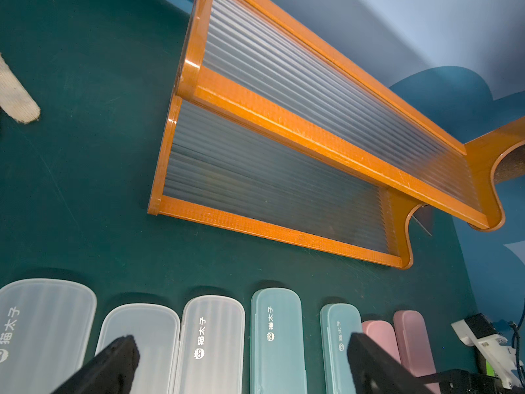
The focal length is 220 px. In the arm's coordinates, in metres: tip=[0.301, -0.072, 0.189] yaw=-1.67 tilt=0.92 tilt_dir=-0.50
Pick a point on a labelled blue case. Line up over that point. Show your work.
Labelled blue case: at (278, 365)
Spot straight below the gripper: (170, 316)
Offset right in the image ≈ 0.133 m
Offset up in the image ≈ -0.056 m
Image right, in the arm's axes = (cos(yaw), sin(yaw)) = (cos(-1.67), sin(-1.67)) = (-0.099, -0.995)
Image up, in the arm's axes = (-sin(yaw), cos(yaw)) = (0.995, -0.099)
Move = offset right × image right + offset up × image up = 0.133 × (-0.099, -0.995) + (-0.056) × (0.995, -0.099) = (-0.069, -0.127) m
Target = tip + move = (0.301, -0.072) + (-0.069, -0.127) = (0.232, -0.199) m
Length of the move = √((-0.069)² + (-0.127)²) = 0.145 m
Lined up before moving (within 0.02 m)? 0.145 ≥ 0.02, so no
